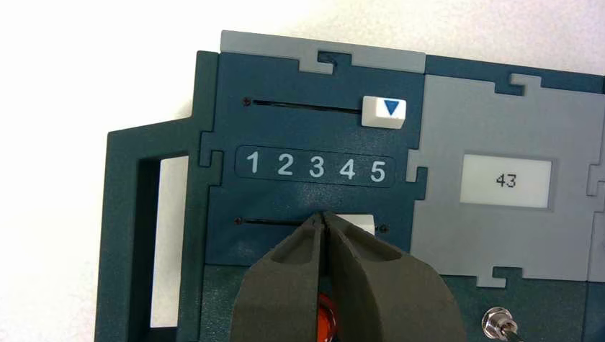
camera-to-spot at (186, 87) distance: 8.9 inches
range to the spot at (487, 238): 6.2 inches
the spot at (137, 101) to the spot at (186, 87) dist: 1.4 inches
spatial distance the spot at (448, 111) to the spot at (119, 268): 6.8 inches
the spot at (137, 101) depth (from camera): 8.7 inches
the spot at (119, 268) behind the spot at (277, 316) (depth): 2.9 inches
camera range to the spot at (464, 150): 6.1 inches
